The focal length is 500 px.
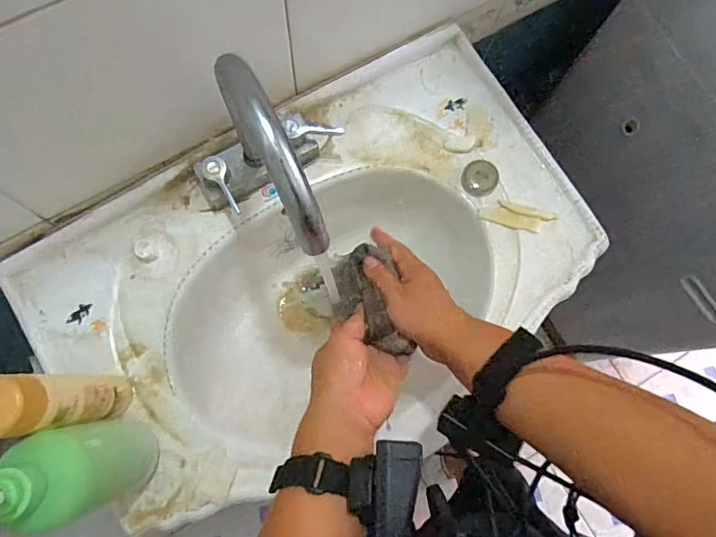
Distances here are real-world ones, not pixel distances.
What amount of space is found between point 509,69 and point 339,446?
78.5 centimetres

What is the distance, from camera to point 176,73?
0.565 metres

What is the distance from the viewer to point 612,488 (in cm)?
34.4

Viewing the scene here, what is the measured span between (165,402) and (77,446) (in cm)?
14.9

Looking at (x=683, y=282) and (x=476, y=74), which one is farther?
(x=683, y=282)

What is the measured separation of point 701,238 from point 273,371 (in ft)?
2.187

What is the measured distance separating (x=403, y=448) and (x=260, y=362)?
1.116ft

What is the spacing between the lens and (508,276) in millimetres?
594

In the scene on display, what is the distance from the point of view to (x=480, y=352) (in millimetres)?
406

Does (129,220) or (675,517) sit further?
(129,220)

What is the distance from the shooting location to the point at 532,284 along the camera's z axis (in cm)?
59.2

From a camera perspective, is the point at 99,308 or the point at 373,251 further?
the point at 99,308

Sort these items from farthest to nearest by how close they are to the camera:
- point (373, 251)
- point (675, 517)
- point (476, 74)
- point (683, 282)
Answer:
1. point (683, 282)
2. point (476, 74)
3. point (373, 251)
4. point (675, 517)

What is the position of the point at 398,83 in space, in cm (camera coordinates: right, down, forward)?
(5.3, -24.0, 63.9)

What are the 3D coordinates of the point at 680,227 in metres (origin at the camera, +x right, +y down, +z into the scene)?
(0.504, -0.065, 0.792)

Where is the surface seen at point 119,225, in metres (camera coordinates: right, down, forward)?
(-0.284, -0.051, 0.580)

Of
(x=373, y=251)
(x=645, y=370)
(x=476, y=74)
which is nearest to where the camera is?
(x=373, y=251)

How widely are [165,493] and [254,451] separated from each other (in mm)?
101

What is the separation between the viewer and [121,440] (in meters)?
0.463

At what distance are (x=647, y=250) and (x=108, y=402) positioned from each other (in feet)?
2.793

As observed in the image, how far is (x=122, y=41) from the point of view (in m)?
0.518

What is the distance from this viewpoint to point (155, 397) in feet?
1.818

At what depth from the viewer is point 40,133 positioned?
1.582ft
